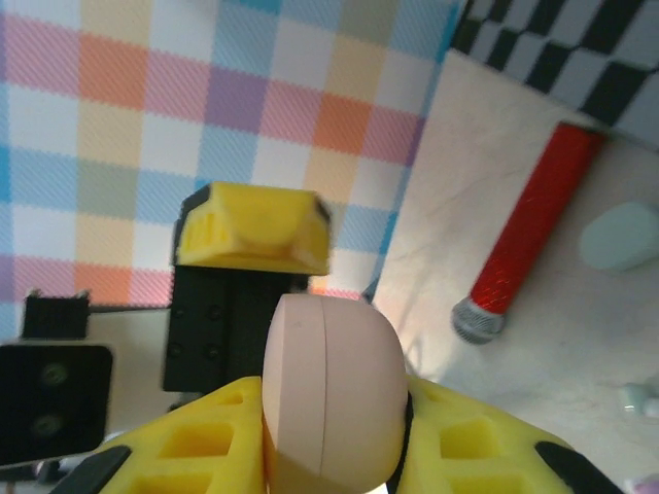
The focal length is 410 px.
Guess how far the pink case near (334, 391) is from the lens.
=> Approximately 6.9cm.
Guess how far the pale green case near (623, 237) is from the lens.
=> Approximately 28.7cm.
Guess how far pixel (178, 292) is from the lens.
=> Approximately 16.5cm.
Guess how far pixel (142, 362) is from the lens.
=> Approximately 17.1cm.
